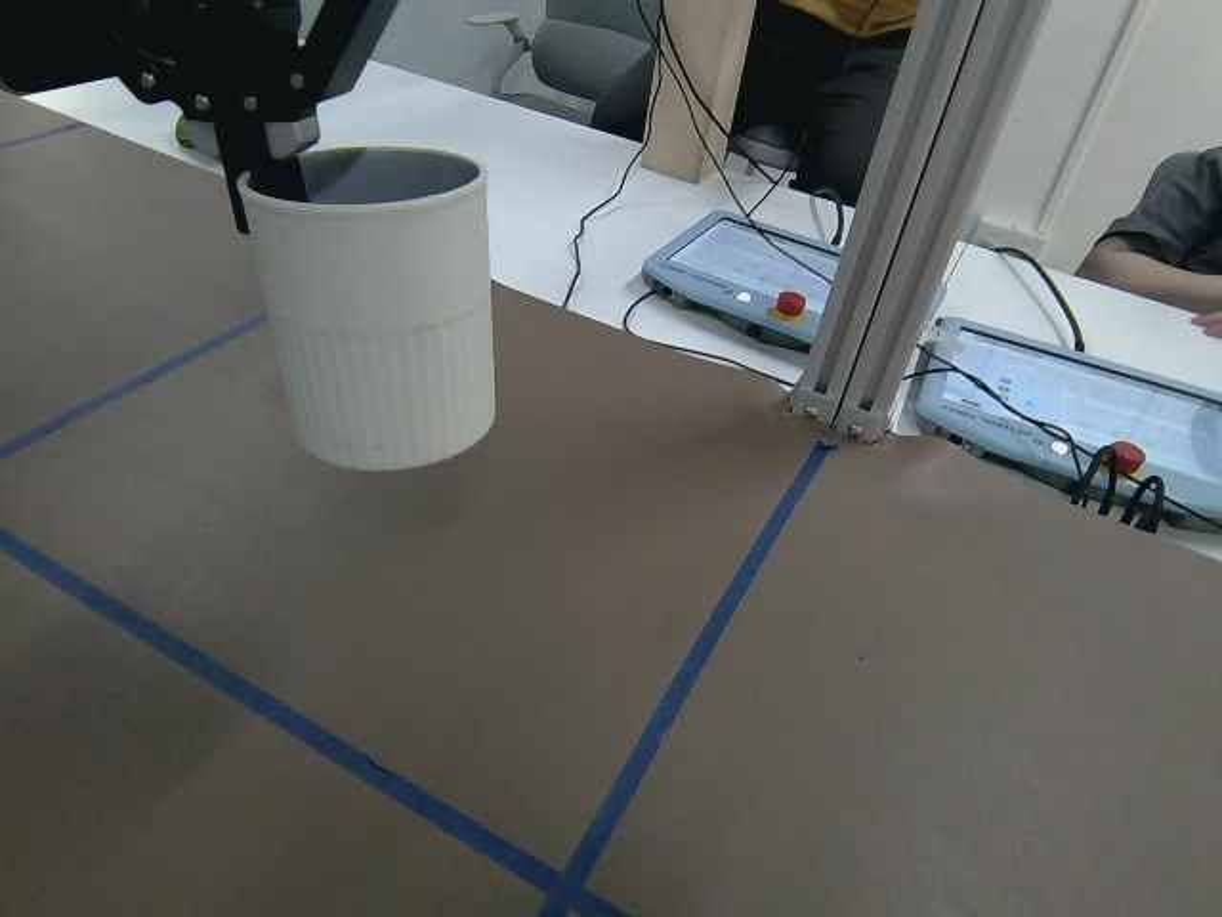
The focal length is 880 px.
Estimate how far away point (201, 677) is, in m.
0.403
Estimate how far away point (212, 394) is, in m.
0.570
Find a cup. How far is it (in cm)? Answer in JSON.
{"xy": [375, 277], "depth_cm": 32.9}
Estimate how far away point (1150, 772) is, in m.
0.428
